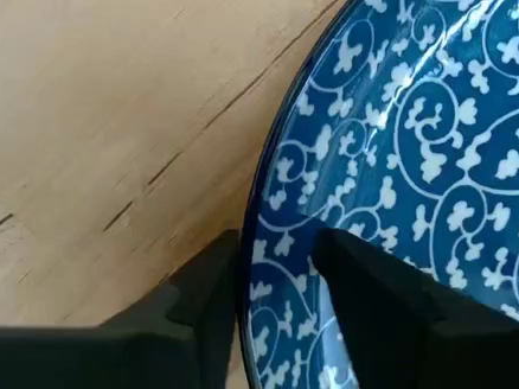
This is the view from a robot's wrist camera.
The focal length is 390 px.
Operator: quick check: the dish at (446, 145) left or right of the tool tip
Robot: Right, no doubt.
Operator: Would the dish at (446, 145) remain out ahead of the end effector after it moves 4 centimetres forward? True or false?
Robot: false
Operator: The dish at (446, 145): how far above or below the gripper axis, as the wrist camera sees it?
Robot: Go 2.5 centimetres up.
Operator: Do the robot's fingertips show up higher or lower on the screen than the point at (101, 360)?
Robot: The robot's fingertips are higher in the photo.
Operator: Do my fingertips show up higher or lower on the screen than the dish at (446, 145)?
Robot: In the photo, the fingertips appear lower than the dish at (446, 145).
